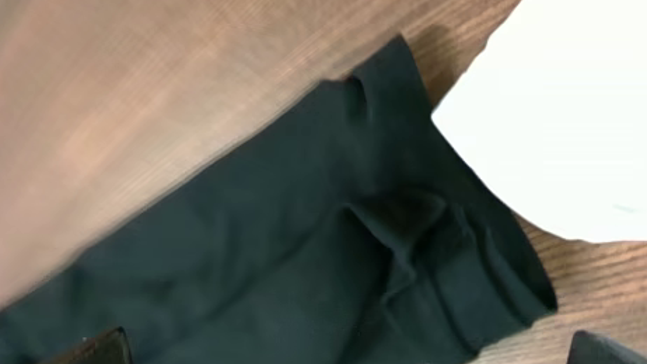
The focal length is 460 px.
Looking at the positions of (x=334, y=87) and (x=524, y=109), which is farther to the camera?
(x=334, y=87)

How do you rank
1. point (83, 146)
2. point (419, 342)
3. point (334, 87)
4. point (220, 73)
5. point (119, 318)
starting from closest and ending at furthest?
point (419, 342)
point (334, 87)
point (220, 73)
point (119, 318)
point (83, 146)

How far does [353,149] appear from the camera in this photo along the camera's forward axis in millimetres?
210

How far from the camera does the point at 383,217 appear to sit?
163 millimetres

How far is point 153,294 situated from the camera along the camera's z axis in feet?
1.088

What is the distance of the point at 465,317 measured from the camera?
0.177 m

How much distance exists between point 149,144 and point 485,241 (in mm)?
256

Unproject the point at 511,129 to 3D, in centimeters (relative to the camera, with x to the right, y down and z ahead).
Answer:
(7.7, -2.2, 18.0)

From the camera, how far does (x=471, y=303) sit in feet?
0.566

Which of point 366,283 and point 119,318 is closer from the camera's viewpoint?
point 366,283

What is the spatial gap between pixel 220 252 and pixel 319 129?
11.1 cm

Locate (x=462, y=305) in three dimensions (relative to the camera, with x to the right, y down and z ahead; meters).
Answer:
(0.055, 0.049, 0.175)

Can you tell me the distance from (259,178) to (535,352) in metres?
0.169

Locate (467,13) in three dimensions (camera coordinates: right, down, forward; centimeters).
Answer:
(6.2, -7.3, 19.3)

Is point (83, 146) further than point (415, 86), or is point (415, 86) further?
point (83, 146)

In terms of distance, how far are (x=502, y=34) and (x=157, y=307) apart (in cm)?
28.0

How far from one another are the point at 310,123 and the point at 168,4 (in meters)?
0.145

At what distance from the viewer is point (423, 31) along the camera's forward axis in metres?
0.205

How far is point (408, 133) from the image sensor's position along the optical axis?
0.192m

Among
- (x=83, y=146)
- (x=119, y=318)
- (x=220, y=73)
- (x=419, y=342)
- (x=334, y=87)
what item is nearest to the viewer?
(x=419, y=342)

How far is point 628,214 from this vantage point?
15.3 cm

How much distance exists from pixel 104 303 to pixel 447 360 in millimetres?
284

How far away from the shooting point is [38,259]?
18.16 inches
